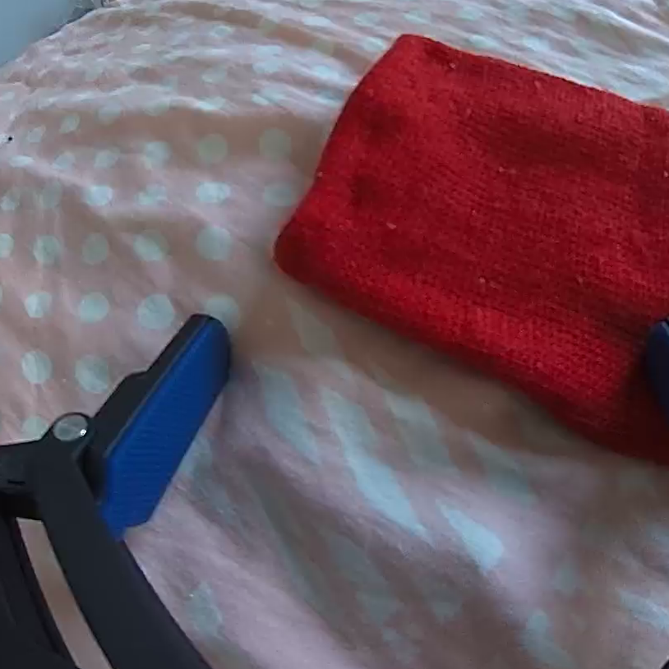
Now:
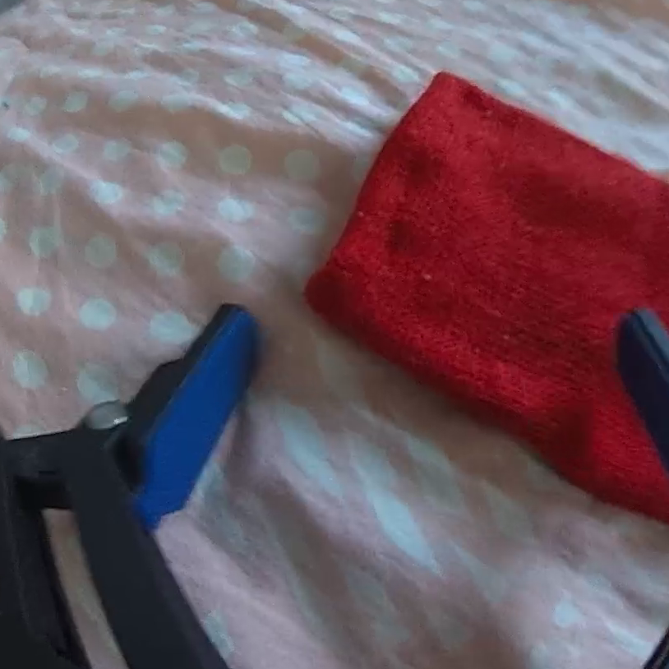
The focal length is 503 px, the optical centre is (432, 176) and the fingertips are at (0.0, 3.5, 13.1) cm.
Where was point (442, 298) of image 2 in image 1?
[410, 247]
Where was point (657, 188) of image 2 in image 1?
[642, 115]
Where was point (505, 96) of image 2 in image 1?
[474, 49]
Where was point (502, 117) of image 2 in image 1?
[468, 67]
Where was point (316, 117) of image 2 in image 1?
[285, 96]
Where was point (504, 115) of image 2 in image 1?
[470, 65]
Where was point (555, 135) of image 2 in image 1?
[525, 77]
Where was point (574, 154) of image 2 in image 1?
[546, 92]
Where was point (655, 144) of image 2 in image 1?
[642, 75]
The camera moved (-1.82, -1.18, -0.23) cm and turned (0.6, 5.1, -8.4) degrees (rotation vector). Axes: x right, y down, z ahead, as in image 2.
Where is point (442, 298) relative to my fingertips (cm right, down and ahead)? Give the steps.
In image 1: (410, 247)
Lens distortion: small
With the camera's turn undone = (410, 247) rotated by (-0.6, -5.1, 8.4) degrees = (354, 246)
Shift in x = 354 - 442 = -88 px
Pixels from centre = 354 - 432 = -78 px
Depth = (focal length * move right - pixels from centre * move ahead) / shift = (503 * (-1.82) - (-78) * (-0.23)) / (-88) = (-915.46 - 17.94) / (-88) = -933.4 / (-88) = 10.6 cm
Right of the camera = (x - centre x) * depth / focal length = (442 - 432) * 10.6 / 503 = 0.2 cm
Down from the camera = (y - centre y) * depth / focal length = (298 - 176) * 10.6 / 503 = 2.6 cm
From the fingertips = (right, down, depth) - fingertips = (0.2, 2.6, 10.6) - (0.0, 3.5, 13.1) = (0.2, -0.9, -2.5) cm
Between the fingers? maybe
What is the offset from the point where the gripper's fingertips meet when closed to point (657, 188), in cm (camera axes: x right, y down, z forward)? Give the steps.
In image 1: (642, 115)
Lens distortion: large, but it mostly cancels out here
With the camera's turn undone = (642, 115) rotated by (-0.6, -5.1, 8.4) degrees = (597, 149)
Shift in x = 597 - 657 = -60 px
Pixels from centre = 597 - 432 = 165 px
Depth = (focal length * move right - pixels from centre * move ahead) / shift = (503 * (-1.82) - 165 * (-0.23)) / (-60) = (-915.46 - (-37.95)) / (-60) = -877.51 / (-60) = 14.6 cm
Right of the camera ~ 7.0 cm
Down from the camera ~ 0.4 cm
From the fingertips = (right, down, depth) - fingertips = (7.0, 0.4, 14.6) - (0.0, 3.5, 13.1) = (7.0, -3.1, 1.5) cm
Between the fingers? no
